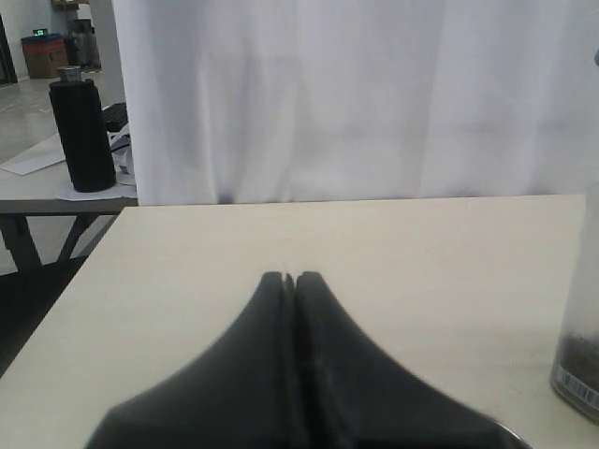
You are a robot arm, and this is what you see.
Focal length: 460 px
- In the real world, how long is the black cylinder? Round it. Reply in plain English.
- 17 centimetres end to end.
- Distance of the black cylinder @ (76, 98) relative to the barcode @ (578, 388)? Round it. Reply in plain English.
- The distance is about 70 centimetres.
- Which of the two, the barcode or the black cylinder, is further from the camera? Reply in plain English.
- Probably the black cylinder.
